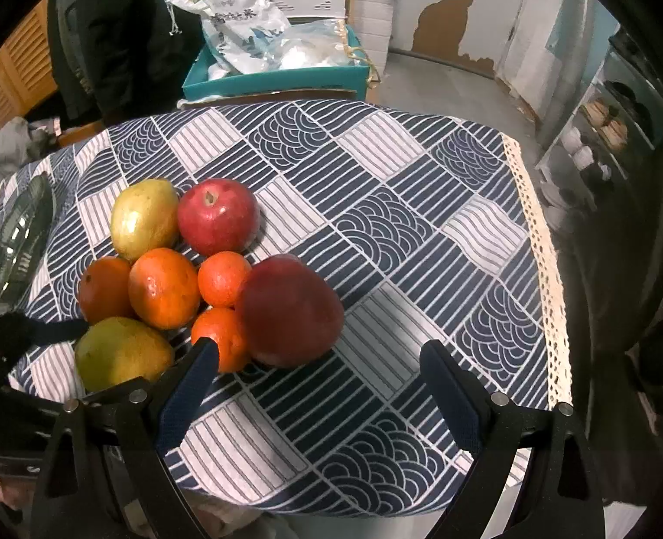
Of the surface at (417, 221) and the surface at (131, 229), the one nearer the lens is the surface at (131, 229).
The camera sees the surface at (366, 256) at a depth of 232 millimeters.
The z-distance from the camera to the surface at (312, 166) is 264 millimeters.
